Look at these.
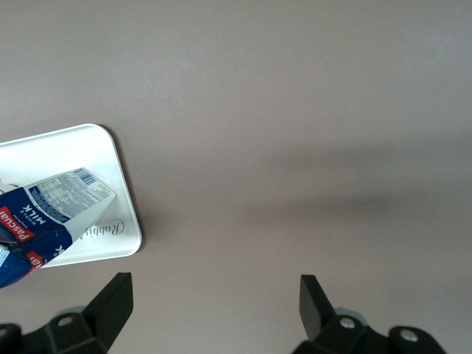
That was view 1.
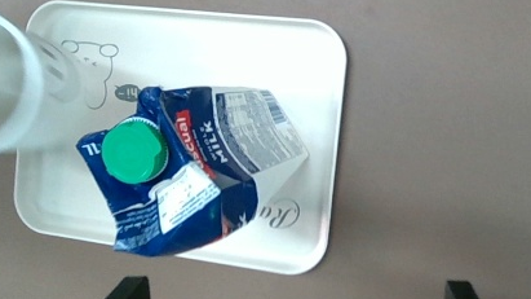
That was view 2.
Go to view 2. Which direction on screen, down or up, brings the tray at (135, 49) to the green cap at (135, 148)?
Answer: down
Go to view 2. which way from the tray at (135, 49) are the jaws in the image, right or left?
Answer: right
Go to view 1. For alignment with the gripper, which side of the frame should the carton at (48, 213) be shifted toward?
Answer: right
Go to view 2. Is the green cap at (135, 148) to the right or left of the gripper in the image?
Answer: left
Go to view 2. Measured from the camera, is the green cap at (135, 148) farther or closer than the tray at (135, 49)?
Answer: closer
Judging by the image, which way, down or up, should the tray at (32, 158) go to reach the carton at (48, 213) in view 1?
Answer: down
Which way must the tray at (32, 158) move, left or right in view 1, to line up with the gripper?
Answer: right
